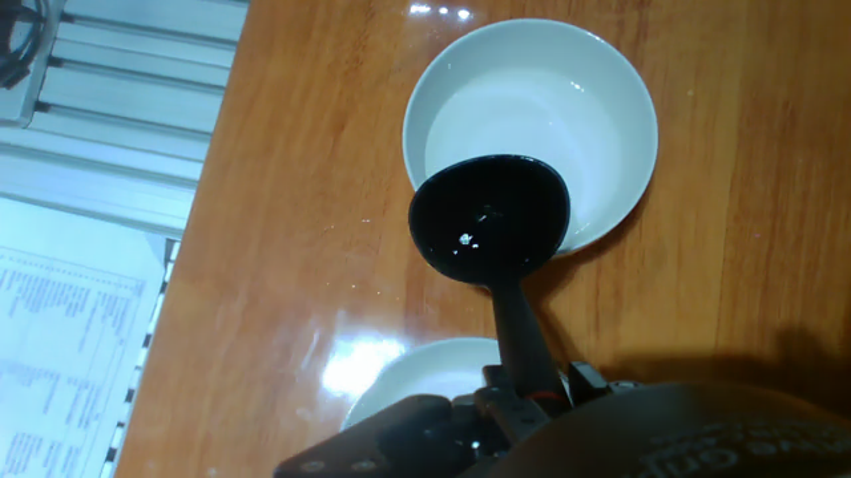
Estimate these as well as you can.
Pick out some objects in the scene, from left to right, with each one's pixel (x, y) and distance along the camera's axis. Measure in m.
white bowl: [450, 368]; 0.445 m
white bowl: [556, 93]; 0.493 m

